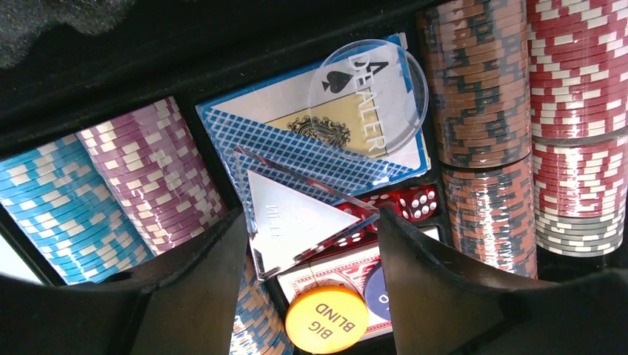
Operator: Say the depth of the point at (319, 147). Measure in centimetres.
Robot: 14.3 centimetres
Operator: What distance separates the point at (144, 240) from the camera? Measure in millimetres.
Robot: 152 millimetres
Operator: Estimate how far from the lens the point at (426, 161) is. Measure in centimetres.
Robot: 15.3 centimetres
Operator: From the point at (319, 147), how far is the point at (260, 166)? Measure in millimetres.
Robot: 28 millimetres
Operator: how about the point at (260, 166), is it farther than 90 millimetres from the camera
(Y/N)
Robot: Y
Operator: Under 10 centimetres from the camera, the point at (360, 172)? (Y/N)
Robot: N
